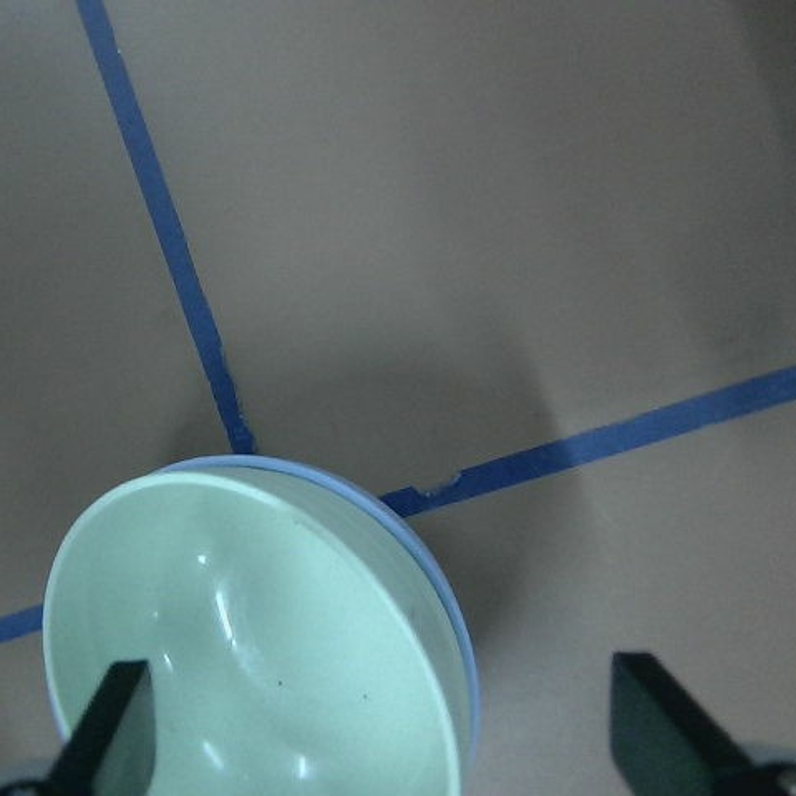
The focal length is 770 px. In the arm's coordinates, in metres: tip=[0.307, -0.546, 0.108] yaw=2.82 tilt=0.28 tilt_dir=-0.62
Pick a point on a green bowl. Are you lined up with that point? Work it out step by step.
Green bowl: at (261, 647)
Going straight down, the gripper lands at: (405, 622)
Gap right in the picture ≈ -0.063 m
Gap up in the picture ≈ -0.034 m
Picture right, in the arm's axes = (cos(yaw), sin(yaw)) = (cos(2.82), sin(2.82)) = (-0.949, 0.316)
Picture up, in the arm's axes = (-sin(yaw), cos(yaw)) = (-0.316, -0.949)
Move = gap right × picture right + gap up × picture up = -0.063 × (-0.949, 0.316) + (-0.034) × (-0.316, -0.949) = (0.071, 0.012) m
Target = tip + move = (0.307, -0.546) + (0.071, 0.012) = (0.378, -0.534) m
Length of the move = √(0.071² + 0.012²) = 0.072 m
Lined up (within 0.02 m)? 0.072 ≥ 0.02, so no
